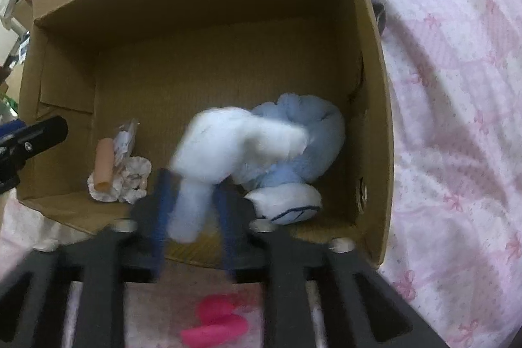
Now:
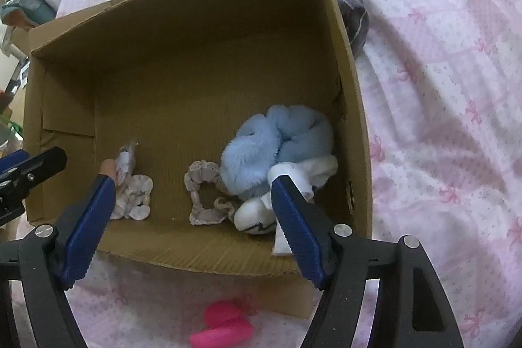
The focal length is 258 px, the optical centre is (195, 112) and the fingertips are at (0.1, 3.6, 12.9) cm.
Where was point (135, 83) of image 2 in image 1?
[140, 61]
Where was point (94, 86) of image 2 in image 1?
[96, 61]
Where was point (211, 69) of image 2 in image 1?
[220, 52]
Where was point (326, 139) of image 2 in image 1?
[338, 133]
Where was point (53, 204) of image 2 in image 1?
[44, 182]
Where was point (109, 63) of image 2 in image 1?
[115, 38]
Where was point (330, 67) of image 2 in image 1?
[348, 60]
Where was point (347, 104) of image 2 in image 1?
[369, 98]
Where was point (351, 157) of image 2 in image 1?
[366, 154]
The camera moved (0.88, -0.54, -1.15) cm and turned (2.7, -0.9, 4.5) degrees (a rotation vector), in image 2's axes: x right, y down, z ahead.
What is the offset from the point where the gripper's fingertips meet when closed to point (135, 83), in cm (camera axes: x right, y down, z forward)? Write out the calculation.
Same point in image 1: (140, 61)
Lens distortion: small
Corrected for the turn = (140, 61) rotated by (-2.7, 0.9, -4.5) degrees = (141, 78)
Disparity in x = 141 − 135 = 6 px, too small to triangulate
Depth by eye ≈ 28.8 cm
Right of the camera = (x − centre x) × depth ÷ focal length = (135 − 195) × 28.8 ÷ 258 = -6.7 cm
Down from the camera = (y − centre y) × depth ÷ focal length = (83 − 112) × 28.8 ÷ 258 = -3.2 cm
From the fingertips = (right, down, depth) − fingertips = (-6.7, -3.2, 28.8) − (0.1, 3.6, 12.9) = (-6.8, -6.8, 15.9) cm
Between the fingers? no
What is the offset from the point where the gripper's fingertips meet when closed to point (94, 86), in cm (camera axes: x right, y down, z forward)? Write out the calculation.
Same point in image 1: (96, 61)
Lens distortion: small
Corrected for the turn = (96, 61) rotated by (-2.7, 0.9, -4.5) degrees = (98, 81)
Disparity in y = 81 − 86 = -5 px, too small to triangulate
Depth by eye ≈ 31.4 cm
Right of the camera ≈ -13.0 cm
Down from the camera ≈ -3.3 cm
From the fingertips = (right, down, depth) − fingertips = (-13.0, -3.3, 31.4) − (0.1, 3.6, 12.9) = (-13.1, -6.9, 18.5) cm
Between the fingers? no
